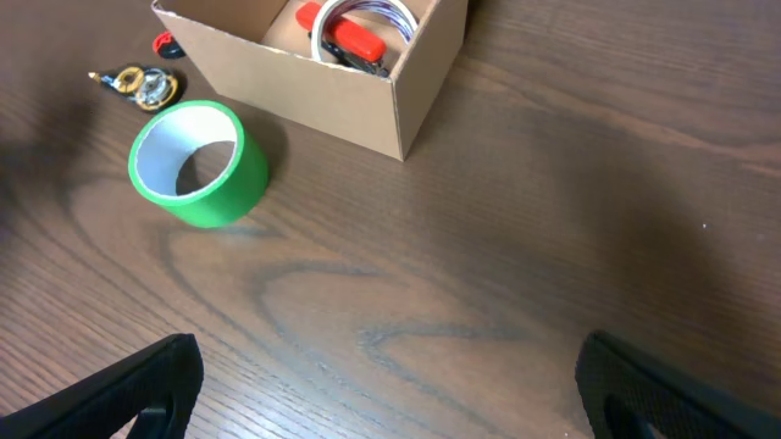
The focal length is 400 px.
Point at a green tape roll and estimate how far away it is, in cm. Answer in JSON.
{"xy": [197, 123], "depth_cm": 32.2}
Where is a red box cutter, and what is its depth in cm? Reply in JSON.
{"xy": [356, 40], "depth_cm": 32.1}
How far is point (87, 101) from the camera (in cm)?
37.9
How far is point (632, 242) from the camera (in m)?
0.28
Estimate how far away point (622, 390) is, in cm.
7.7
